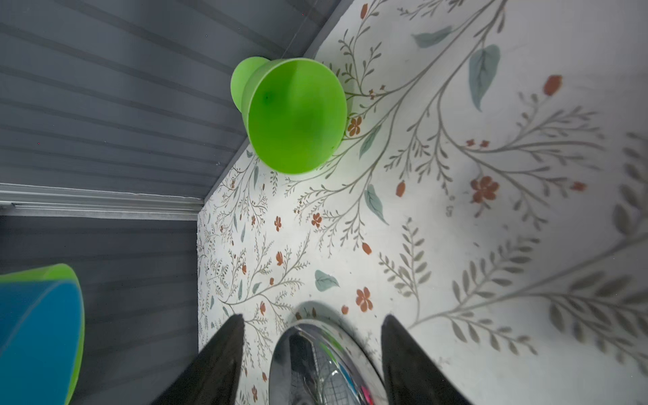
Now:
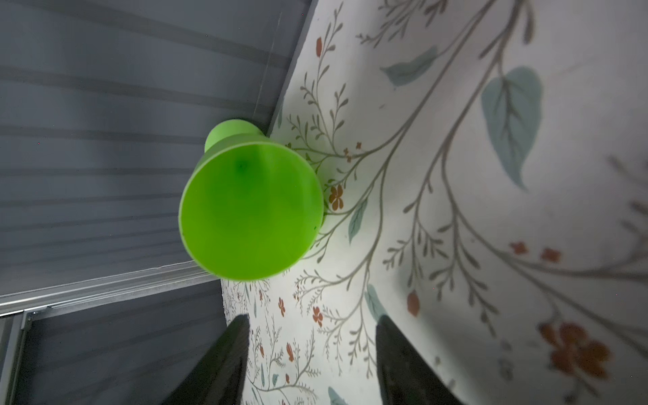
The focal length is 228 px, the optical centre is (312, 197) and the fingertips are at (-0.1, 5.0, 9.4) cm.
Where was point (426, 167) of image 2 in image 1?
[428, 101]
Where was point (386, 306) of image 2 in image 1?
[380, 196]
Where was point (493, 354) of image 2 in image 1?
[444, 204]
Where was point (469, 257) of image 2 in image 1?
[443, 152]
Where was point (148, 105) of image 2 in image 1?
[195, 17]
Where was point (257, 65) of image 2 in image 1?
[299, 14]
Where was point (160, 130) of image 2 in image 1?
[196, 46]
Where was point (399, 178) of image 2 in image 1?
[408, 109]
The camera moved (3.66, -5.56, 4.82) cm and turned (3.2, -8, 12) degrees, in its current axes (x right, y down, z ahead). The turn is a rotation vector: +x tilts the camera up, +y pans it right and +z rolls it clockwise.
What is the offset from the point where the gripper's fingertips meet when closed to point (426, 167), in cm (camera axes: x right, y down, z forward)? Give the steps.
Match in image 1: (428, 101)
Lens distortion: small
With the camera's turn undone = (428, 101) rotated by (-3.2, 8, -12) degrees = (444, 82)
Parallax in y = 82 - 167 = -85 px
Pixels from centre = 82 - 197 = -115 px
Depth = (focal length * move down - pixels from centre * move ahead) / parallax = (228 * (-5.56) - (-115) * 4.82) / (-85) = (-1267.68 - (-554.3)) / (-85) = -713.38 / (-85) = 8.4 cm
Right of the camera = (x - centre x) * depth / focal length = (426 - 312) * 8.4 / 228 = 4.2 cm
Down from the camera = (y - centre y) * depth / focal length = (167 - 197) * 8.4 / 228 = -1.1 cm
Offset = (right, down, depth) - fingertips = (4.2, -1.1, 8.4) - (-0.1, 5.0, 9.4) = (4.3, -6.1, -1.0) cm
Would closing now pinch that exact spot? no
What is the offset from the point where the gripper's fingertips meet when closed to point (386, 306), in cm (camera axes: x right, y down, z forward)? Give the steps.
Match in image 1: (380, 196)
Lens distortion: small
With the camera's turn undone = (380, 196) rotated by (-3.2, 8, -12) degrees = (416, 191)
Parallax in y = 191 - 306 = -115 px
Pixels from centre = 191 - 197 = -6 px
Depth = (focal length * move down - pixels from centre * move ahead) / parallax = (228 * (-5.56) - (-6) * 4.82) / (-115) = (-1267.68 - (-28.92)) / (-115) = -1238.76 / (-115) = 10.8 cm
Right of the camera: about 3.5 cm
Down from the camera: about 4.9 cm
Offset = (right, down, depth) - fingertips = (3.5, 4.9, 10.8) - (-0.1, 5.0, 9.4) = (3.6, -0.1, 1.4) cm
Would closing now pinch that exact spot? maybe
